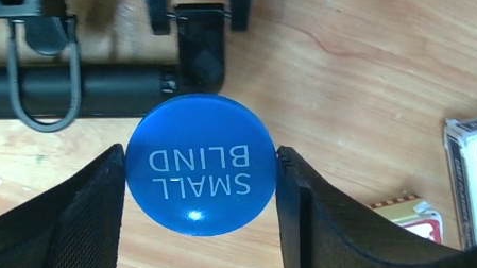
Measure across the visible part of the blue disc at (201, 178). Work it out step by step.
True span ≈ 4.7 cm
Edge pixels: (201, 95), (201, 235)
Apparent span = 235 - 95 = 140 px
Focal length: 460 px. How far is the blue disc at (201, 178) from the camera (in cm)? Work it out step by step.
Depth = focal length · true span / apparent span = 460 · 4.7 / 140 = 15.4 cm
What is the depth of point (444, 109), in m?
0.21
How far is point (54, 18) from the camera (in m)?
0.17
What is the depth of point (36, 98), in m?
0.18
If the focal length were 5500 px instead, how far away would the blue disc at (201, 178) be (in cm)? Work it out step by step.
Depth = focal length · true span / apparent span = 5500 · 4.7 / 140 = 184.6 cm
